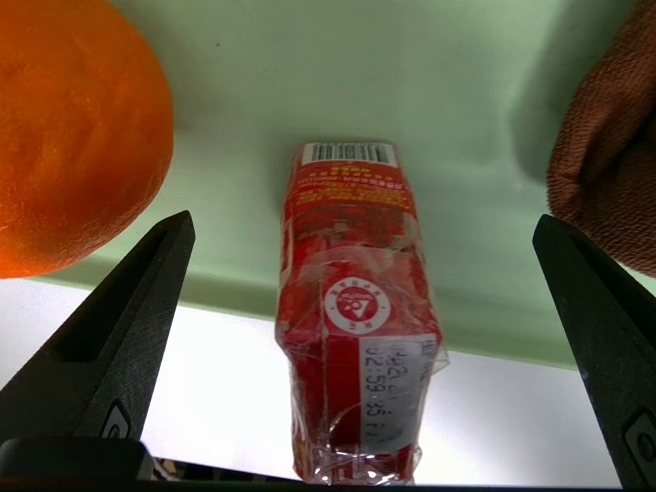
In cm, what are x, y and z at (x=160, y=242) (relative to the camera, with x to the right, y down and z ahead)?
(-4.0, -0.1, 10.6)

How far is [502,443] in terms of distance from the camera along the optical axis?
0.230 metres

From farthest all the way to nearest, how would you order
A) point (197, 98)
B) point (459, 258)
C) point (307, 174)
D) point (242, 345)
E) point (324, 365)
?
point (242, 345) > point (459, 258) > point (197, 98) > point (307, 174) > point (324, 365)

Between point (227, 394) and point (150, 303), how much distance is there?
0.494ft

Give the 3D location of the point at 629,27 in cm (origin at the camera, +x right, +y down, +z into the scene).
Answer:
(7.3, -5.3, 10.7)

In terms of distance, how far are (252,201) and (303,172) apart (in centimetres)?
4.3

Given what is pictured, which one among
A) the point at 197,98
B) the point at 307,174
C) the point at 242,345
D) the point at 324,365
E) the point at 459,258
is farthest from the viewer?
the point at 242,345

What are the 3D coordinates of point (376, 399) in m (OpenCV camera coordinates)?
(0.008, 0.027, 0.077)

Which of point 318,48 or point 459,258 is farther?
point 459,258

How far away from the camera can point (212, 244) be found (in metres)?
0.174

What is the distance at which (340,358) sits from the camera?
7.4 centimetres

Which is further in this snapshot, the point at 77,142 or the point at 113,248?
the point at 113,248

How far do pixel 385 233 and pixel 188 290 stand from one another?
10.9cm

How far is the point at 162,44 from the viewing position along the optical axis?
0.136 metres

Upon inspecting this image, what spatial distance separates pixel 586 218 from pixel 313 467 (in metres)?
0.100

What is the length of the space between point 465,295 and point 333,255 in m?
0.105

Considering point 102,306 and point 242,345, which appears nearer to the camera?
point 102,306

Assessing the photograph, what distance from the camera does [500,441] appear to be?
0.229 metres

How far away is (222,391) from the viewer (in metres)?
0.223

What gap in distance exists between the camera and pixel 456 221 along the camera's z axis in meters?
0.161

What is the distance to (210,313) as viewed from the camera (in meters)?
0.197

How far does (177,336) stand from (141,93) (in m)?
0.130

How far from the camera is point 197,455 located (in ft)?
0.839
